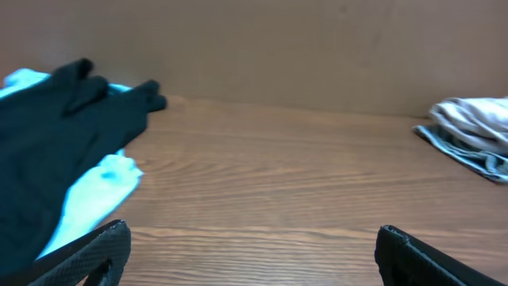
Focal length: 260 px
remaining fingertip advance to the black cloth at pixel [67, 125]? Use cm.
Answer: 27.9 centimetres
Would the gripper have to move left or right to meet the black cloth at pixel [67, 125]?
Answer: Left
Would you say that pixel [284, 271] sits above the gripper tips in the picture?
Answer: No
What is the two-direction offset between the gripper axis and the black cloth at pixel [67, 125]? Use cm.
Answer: 27.7 centimetres to the left, 7.0 centimetres down
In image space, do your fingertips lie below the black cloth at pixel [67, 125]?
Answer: Yes
